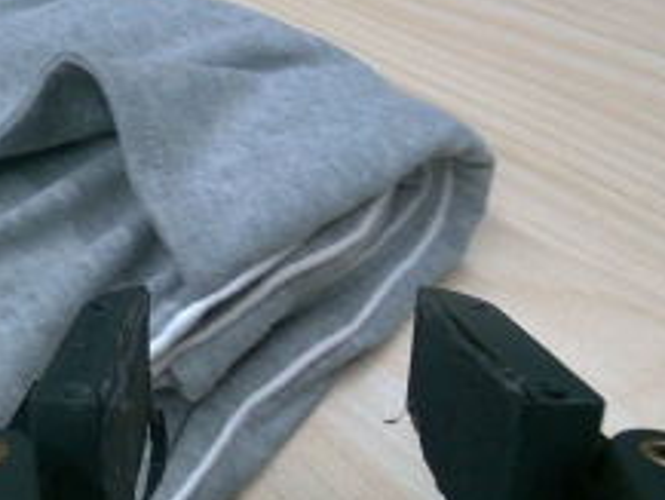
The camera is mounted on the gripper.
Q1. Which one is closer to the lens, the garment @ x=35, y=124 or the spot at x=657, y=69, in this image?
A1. garment @ x=35, y=124

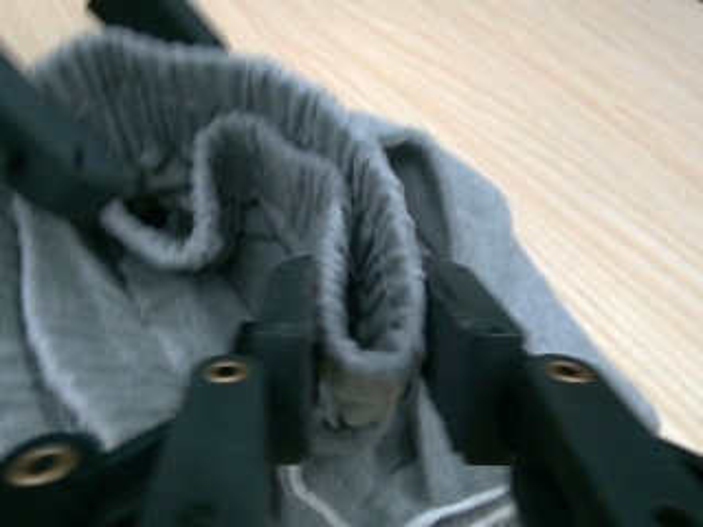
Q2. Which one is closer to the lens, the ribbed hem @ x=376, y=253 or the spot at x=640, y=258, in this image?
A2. ribbed hem @ x=376, y=253

